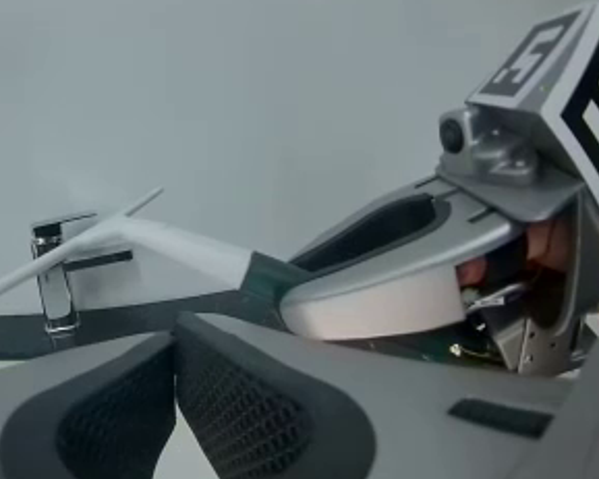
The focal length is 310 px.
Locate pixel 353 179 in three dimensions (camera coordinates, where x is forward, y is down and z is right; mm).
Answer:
(639, -114, 108)

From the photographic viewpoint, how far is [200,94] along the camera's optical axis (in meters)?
0.442

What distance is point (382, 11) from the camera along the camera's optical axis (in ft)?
1.888

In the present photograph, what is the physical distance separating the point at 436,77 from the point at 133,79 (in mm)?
662

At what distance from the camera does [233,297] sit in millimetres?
539

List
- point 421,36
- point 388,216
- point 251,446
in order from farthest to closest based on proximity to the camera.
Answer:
1. point 421,36
2. point 388,216
3. point 251,446

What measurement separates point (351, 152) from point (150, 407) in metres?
0.592

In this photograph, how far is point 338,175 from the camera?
618mm

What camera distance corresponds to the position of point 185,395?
10.3 cm

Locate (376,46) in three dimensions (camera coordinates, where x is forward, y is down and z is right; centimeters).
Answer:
(58.9, -37.1, 18.0)

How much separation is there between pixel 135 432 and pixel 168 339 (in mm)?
31

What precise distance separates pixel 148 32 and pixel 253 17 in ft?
0.609

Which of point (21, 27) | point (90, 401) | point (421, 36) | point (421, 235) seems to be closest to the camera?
point (90, 401)

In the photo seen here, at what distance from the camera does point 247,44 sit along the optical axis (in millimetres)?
457

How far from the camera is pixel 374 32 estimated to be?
22.74 inches

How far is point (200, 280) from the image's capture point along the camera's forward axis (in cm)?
53.1

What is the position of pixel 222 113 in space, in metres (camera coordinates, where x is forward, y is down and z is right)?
(0.470, -0.203, -0.114)

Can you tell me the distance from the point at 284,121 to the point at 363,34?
0.837 feet

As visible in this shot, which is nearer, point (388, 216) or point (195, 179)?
point (388, 216)

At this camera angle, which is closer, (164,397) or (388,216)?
(164,397)

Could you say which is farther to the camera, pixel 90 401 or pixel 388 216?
pixel 388 216

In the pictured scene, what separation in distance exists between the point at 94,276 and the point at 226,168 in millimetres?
287

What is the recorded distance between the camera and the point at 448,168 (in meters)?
0.184
